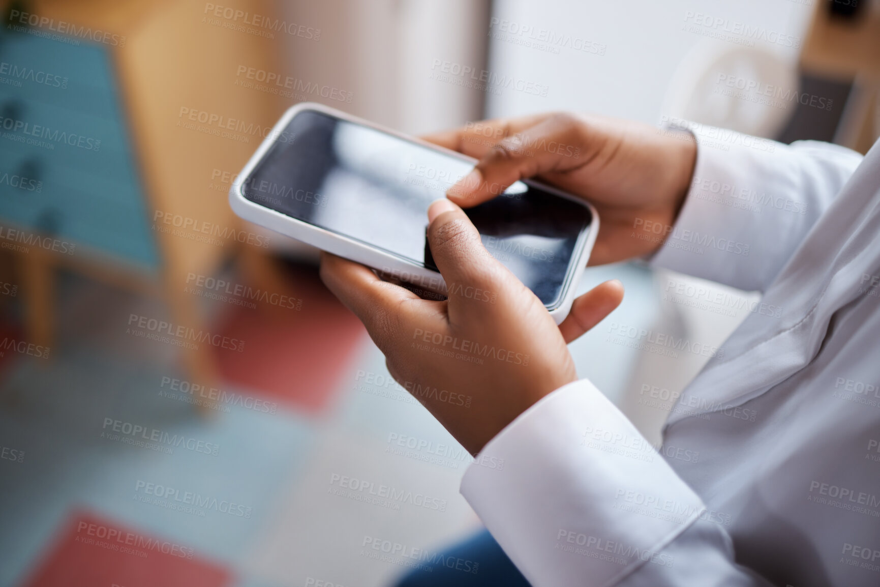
- Can u tell how long the white phone case near (x=379, y=255) is
In mm, please. Just the number.
= 139
- Compute the depth of the smartphone near (x=395, y=197) in camera coordinates. In mm, please. Just the number.
= 366
